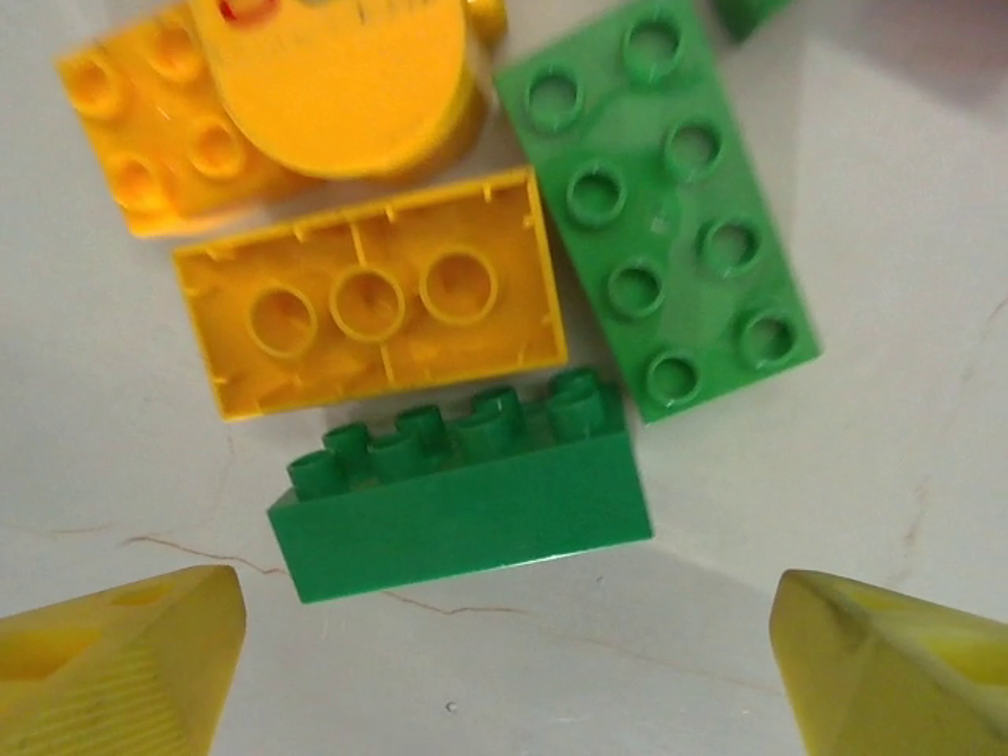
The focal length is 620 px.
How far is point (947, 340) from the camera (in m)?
0.116
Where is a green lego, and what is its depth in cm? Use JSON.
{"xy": [512, 484], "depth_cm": 9.9}
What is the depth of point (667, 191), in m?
0.096
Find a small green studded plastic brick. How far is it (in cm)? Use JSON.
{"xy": [621, 114], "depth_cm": 9.4}
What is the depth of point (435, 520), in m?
0.103
